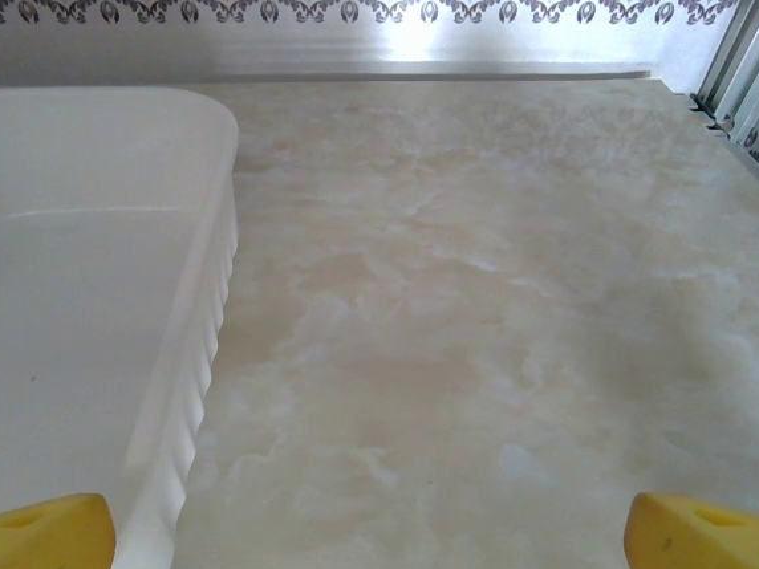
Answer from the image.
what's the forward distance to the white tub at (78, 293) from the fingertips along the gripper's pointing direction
Around 151 millimeters forward.
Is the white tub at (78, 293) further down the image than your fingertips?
No.
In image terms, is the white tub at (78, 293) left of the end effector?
yes
